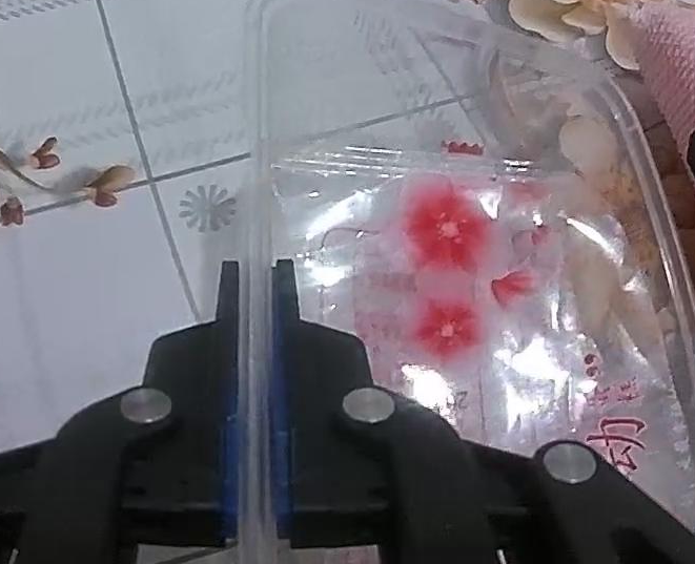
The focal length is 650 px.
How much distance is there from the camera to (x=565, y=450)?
7.9 cm

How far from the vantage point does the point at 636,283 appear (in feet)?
0.621

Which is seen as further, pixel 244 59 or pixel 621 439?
pixel 244 59

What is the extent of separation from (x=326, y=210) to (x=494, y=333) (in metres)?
0.057

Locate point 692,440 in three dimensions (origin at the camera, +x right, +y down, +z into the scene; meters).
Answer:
(0.101, 0.052, 0.169)

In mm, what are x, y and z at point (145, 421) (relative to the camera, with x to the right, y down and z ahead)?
(-25, 19, 80)

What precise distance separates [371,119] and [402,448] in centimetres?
13.2

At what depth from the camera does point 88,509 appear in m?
0.065

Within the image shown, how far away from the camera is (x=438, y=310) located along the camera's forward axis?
6.63 inches

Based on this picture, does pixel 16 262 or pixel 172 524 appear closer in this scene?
pixel 172 524

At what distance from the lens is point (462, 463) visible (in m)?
0.077

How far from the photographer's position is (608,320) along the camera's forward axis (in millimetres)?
182

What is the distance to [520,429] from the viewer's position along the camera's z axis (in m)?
0.163

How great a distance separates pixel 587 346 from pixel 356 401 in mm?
113

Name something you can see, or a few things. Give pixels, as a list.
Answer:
- clear tray [477, 275]

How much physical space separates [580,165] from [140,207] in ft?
0.456

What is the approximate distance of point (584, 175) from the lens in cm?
20.1
